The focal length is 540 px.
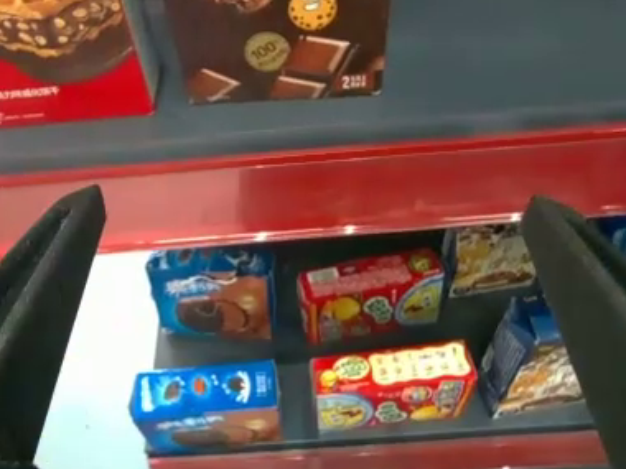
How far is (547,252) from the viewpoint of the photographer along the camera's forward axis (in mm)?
120

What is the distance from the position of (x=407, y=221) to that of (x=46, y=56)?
0.166 meters

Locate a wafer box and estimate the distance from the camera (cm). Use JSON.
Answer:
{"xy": [14, 20], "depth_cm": 19.7}

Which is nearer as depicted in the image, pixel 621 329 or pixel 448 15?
pixel 621 329

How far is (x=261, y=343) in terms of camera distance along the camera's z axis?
579 mm

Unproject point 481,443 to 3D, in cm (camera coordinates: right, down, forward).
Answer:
(15.8, 19.7, 51.9)

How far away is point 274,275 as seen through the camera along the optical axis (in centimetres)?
58.0

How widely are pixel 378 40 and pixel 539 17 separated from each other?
0.355ft

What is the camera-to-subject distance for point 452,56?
0.259 meters

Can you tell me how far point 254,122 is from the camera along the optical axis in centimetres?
23.0

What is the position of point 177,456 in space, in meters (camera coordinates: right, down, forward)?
(-0.129, 0.210, 0.496)

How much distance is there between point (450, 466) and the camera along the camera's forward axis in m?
0.540

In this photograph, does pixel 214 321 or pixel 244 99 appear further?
pixel 214 321

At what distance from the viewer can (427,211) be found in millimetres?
239

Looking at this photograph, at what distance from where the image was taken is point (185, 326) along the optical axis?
0.570 meters

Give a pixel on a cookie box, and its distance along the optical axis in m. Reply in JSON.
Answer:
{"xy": [270, 20], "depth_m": 0.210}

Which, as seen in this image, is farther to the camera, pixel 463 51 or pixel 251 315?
pixel 251 315

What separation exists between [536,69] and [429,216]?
8.3 cm
